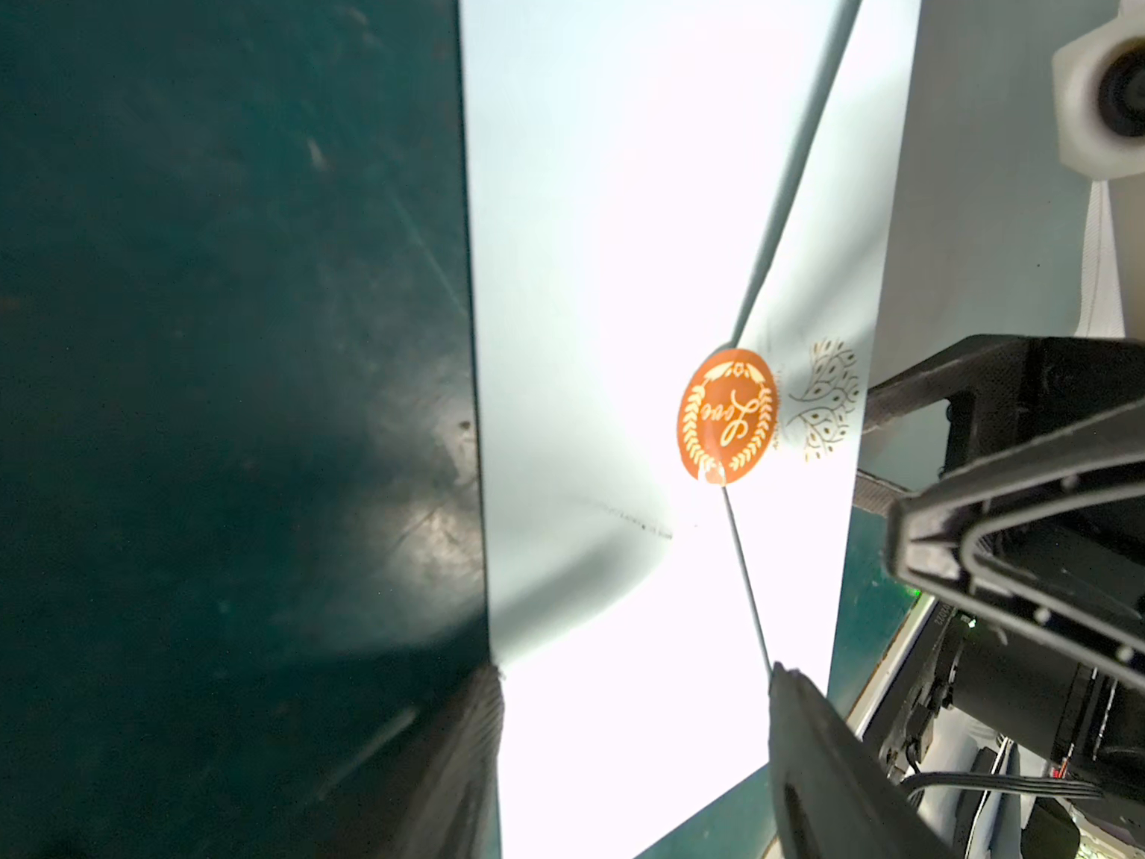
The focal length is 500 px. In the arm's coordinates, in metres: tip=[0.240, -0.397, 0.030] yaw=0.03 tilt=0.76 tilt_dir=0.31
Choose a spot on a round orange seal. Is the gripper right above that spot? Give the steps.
Round orange seal: pixel (726, 414)
Where the gripper would land: (578, 641)
Offset right in the image ≈ 0.043 m
Offset up in the image ≈ 0.040 m
Image right, in the arm's axes = (cos(yaw), sin(yaw)) = (cos(0.03), sin(0.03)) = (1.000, 0.030)
Image up, in the arm's axes = (-sin(yaw), cos(yaw)) = (-0.030, 1.000)
Move = offset right × image right + offset up × image up = 0.043 × (1.000, 0.030) + 0.040 × (-0.030, 1.000) = (0.042, 0.041) m
New position = tip + move = (0.240, -0.397) + (0.042, 0.041) = (0.282, -0.356) m
Length of the move = √(0.042² + 0.041²) = 0.059 m
Lined up (within 0.02 m)? 0.059 ≥ 0.02, so no
